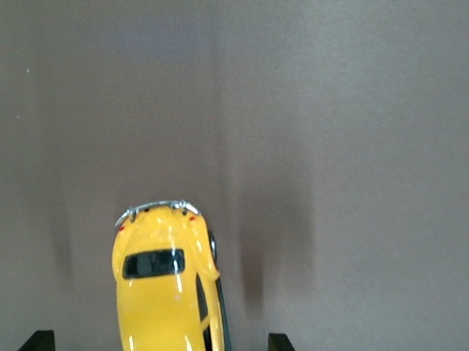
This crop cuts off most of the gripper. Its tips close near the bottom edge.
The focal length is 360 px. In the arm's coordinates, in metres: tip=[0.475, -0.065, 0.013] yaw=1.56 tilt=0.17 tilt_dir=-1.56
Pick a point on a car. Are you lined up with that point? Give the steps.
Car: pixel (168, 329)
Where the gripper would land: (164, 341)
Offset right in the picture: about 0.005 m
Offset up in the picture: about 0.013 m
Picture right, in the arm's axes = (cos(yaw), sin(yaw)) = (cos(1.56), sin(1.56)) = (0.011, 1.000)
Picture up, in the arm's axes = (-sin(yaw), cos(yaw)) = (-1.000, 0.011)
Move = offset right * picture right + offset up * picture up = 0.005 * (0.011, 1.000) + 0.013 * (-1.000, 0.011) = (-0.013, 0.005) m
Target = tip + move = (0.475, -0.065) + (-0.013, 0.005) = (0.462, -0.060) m
Length of the move = sqrt((-0.013)^2 + 0.005^2) = 0.014 m
Lined up (within 0.02 m)? 0.014 < 0.02, so yes
